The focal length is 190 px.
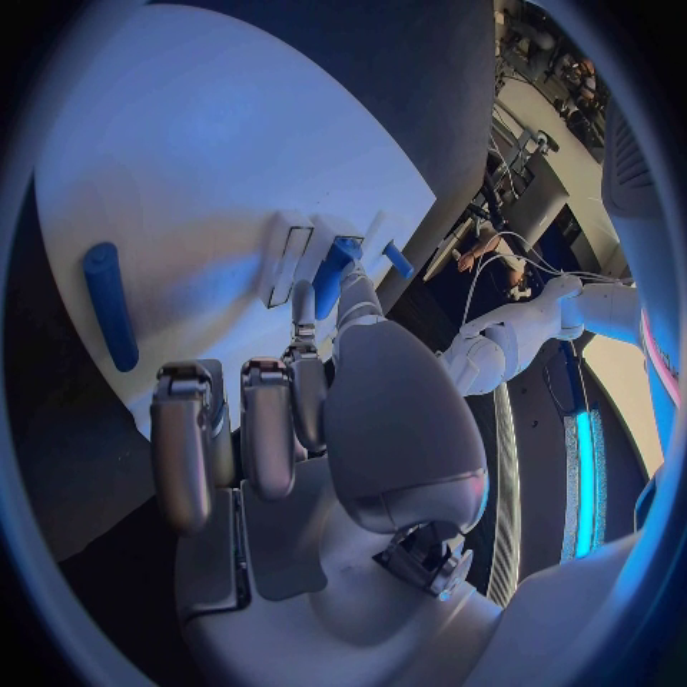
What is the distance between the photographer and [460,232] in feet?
4.559

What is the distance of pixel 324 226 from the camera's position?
11.6 centimetres

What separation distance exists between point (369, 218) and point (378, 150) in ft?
0.190

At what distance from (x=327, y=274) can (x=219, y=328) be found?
0.271 feet

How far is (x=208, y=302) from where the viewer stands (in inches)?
3.91

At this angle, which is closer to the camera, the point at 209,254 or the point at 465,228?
the point at 209,254

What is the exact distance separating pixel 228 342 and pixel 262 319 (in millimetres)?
33

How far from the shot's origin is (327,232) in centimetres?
11.6

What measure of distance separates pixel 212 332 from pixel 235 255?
2.04 inches

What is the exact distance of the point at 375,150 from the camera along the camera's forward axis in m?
0.109

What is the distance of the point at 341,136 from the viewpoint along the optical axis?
85mm

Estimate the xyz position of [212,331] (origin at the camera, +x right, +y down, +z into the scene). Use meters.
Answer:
(-0.087, -0.006, 0.118)

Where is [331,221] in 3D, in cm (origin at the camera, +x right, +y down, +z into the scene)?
(-0.5, -6.8, 12.5)

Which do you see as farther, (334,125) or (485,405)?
(485,405)

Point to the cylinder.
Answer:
(108, 304)

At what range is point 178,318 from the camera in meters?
0.087

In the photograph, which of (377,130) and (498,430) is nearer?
(377,130)

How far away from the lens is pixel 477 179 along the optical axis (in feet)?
1.194
